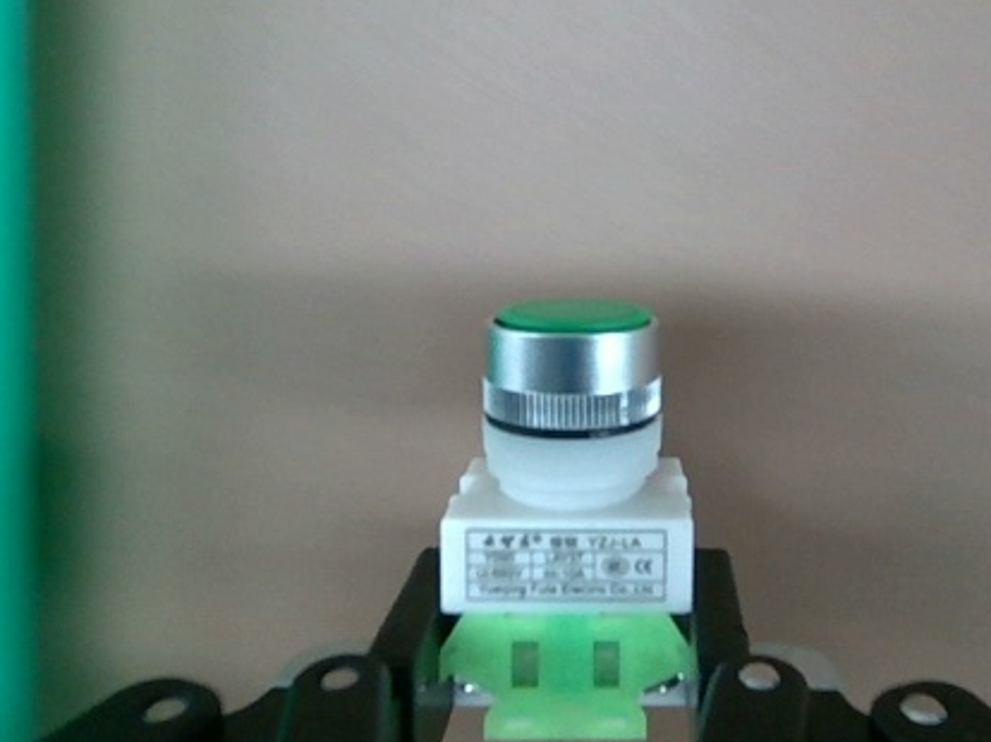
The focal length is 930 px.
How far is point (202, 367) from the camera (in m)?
0.219
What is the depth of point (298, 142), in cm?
21.4
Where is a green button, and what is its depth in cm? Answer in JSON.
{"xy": [566, 314], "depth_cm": 15.3}
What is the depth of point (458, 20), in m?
0.213
